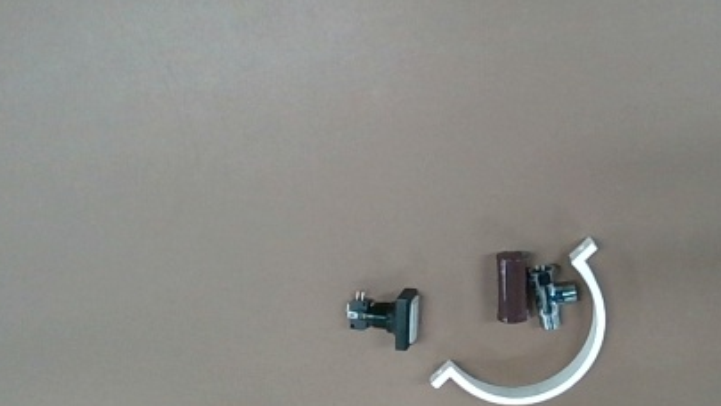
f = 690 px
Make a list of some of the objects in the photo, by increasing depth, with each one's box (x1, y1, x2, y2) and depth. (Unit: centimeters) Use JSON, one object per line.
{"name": "dark brown cylinder", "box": [497, 251, 529, 324], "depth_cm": 61.5}
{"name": "white curved plastic part", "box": [431, 237, 605, 406], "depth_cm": 64.3}

